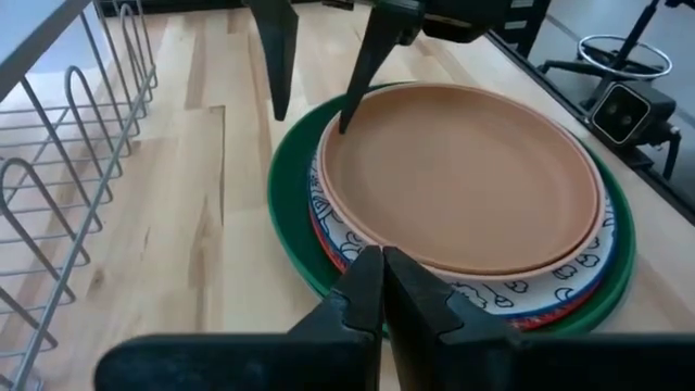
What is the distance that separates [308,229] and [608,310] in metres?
0.18

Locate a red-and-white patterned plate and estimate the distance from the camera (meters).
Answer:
(540, 319), 0.190 meters

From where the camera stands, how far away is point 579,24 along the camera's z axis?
2.44 m

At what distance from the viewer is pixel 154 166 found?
1.034ft

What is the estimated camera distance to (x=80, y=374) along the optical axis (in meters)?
0.20

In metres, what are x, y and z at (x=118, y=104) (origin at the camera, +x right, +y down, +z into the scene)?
(-0.245, -0.099, 0.368)

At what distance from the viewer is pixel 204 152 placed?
32.9 cm

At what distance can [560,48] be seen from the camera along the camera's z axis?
2.29m

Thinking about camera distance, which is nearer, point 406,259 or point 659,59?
point 406,259

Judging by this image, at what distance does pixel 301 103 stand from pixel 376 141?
136mm

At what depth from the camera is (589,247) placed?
21.8 centimetres

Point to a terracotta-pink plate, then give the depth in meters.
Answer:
(462, 178), 0.273 meters

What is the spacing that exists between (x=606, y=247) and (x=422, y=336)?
0.696ft

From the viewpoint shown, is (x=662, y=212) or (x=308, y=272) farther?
(x=662, y=212)

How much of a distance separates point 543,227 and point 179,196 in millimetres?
280

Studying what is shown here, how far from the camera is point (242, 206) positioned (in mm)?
285

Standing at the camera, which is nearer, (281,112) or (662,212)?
(281,112)

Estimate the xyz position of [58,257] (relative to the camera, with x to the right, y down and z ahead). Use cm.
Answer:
(-20.8, 4.2, 24.7)

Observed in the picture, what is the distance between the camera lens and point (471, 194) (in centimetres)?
26.4
